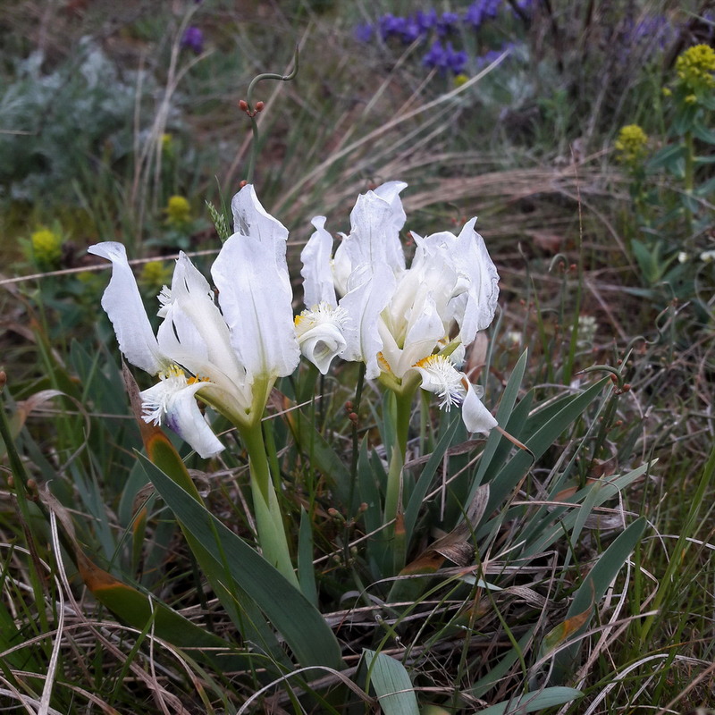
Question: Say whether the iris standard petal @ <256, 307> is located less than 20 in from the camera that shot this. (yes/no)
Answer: yes

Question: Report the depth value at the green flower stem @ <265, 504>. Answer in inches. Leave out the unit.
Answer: 15.6

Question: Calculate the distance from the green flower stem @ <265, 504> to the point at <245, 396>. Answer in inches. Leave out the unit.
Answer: 1.7

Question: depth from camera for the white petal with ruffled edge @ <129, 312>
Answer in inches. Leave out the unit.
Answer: 14.4

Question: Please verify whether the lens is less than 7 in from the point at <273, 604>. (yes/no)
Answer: no

